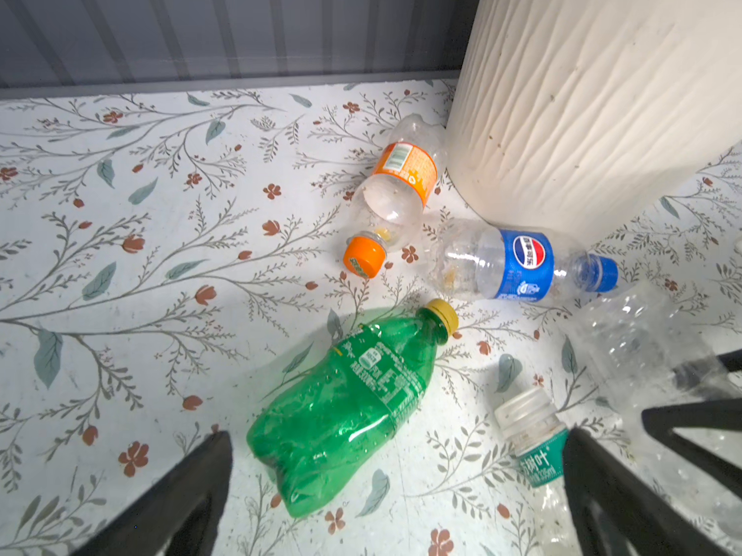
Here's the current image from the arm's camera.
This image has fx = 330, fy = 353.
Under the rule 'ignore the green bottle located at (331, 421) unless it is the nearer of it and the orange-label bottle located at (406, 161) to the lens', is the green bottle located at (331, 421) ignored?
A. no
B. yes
A
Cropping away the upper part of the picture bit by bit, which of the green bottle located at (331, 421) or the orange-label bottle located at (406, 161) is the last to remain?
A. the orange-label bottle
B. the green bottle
B
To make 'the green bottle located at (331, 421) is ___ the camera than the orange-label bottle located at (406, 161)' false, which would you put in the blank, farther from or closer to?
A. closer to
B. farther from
B
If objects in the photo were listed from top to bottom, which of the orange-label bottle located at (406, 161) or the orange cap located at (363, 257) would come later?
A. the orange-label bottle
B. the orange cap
B
